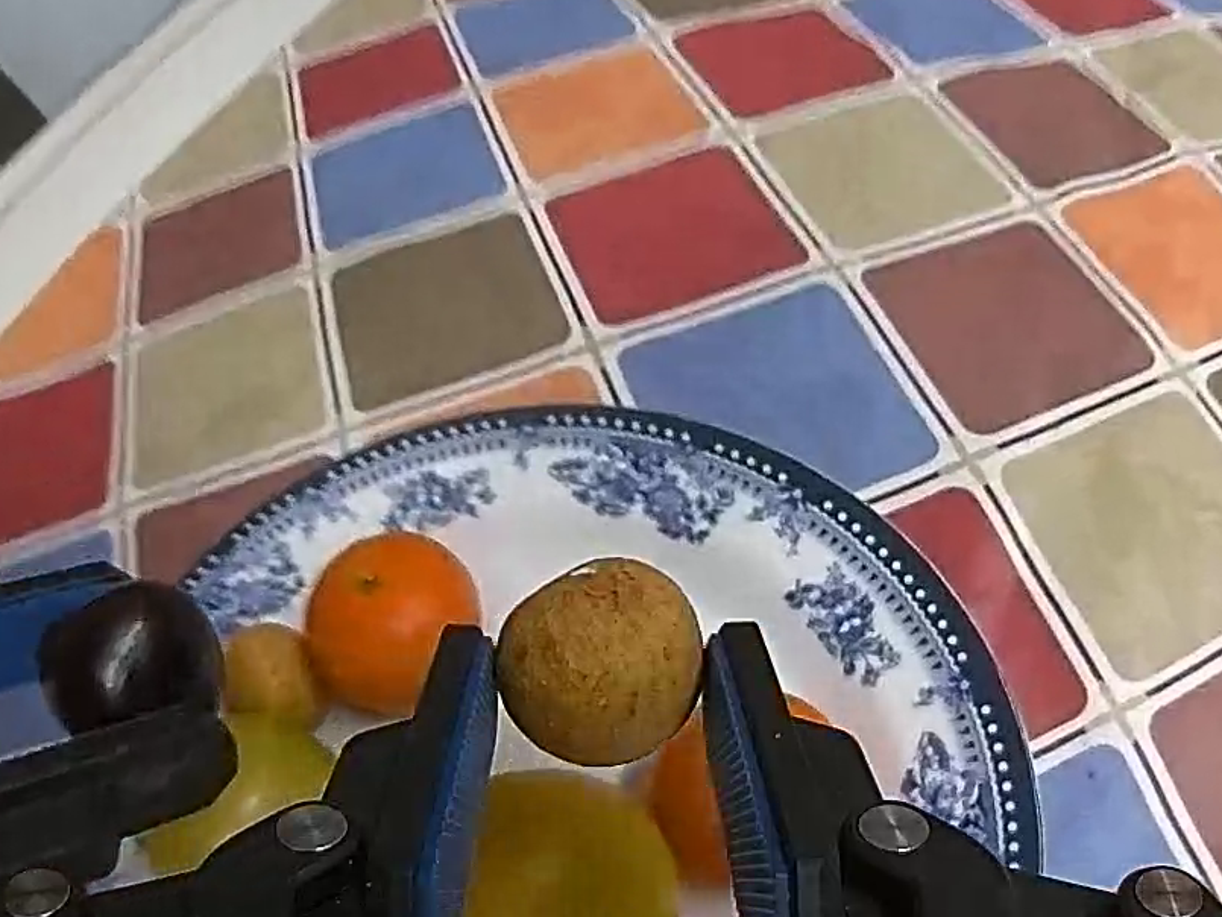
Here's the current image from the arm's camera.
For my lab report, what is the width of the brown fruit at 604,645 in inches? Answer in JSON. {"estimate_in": 1}
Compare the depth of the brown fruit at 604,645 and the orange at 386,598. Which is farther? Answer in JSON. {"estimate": "orange"}
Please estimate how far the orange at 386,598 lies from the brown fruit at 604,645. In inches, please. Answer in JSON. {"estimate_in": 4}
